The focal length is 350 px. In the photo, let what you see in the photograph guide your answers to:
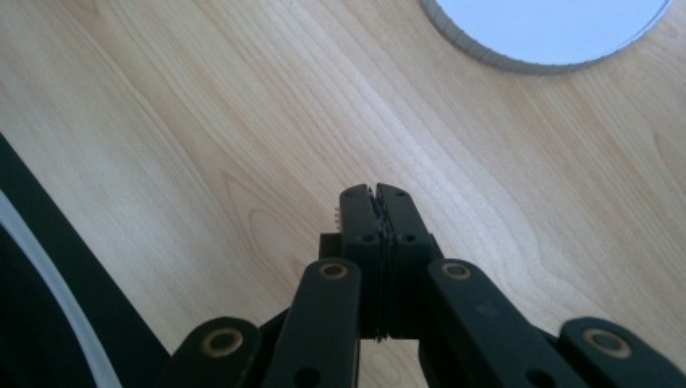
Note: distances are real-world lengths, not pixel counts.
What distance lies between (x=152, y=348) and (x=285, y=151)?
6.08 inches

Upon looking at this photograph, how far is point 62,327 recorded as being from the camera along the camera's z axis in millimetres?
228

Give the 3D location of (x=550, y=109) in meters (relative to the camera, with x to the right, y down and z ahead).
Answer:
(0.135, -0.055, 0.226)

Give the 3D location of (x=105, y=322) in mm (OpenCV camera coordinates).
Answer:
(-154, 84, 228)

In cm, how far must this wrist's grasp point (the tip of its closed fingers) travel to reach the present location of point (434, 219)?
12.4

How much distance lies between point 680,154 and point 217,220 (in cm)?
30.1

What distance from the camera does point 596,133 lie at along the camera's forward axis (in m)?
0.225

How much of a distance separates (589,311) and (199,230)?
0.256 meters

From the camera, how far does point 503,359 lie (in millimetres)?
49

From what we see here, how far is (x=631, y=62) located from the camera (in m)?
0.226

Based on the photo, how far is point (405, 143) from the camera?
22.7cm

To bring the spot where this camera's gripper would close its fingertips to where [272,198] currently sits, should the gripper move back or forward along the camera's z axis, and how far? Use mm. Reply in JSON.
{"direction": "forward", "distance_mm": 116}

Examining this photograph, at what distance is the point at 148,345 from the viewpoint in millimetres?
227

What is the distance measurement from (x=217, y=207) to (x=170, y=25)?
0.414ft

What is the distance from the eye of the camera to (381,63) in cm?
22.9

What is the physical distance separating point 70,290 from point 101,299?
0.021 m

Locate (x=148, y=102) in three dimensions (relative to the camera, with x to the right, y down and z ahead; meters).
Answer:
(-0.129, -0.060, 0.232)

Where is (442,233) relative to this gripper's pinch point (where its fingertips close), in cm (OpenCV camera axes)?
(5.5, 1.9, 11.3)

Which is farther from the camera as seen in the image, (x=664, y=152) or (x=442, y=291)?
(x=664, y=152)

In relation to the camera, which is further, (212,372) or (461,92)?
(461,92)

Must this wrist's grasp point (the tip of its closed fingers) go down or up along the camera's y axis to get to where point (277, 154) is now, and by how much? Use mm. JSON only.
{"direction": "up", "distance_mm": 32}

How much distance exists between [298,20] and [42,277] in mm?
239

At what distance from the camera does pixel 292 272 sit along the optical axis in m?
0.226

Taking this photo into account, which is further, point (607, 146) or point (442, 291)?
point (607, 146)

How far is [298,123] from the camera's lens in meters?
0.229
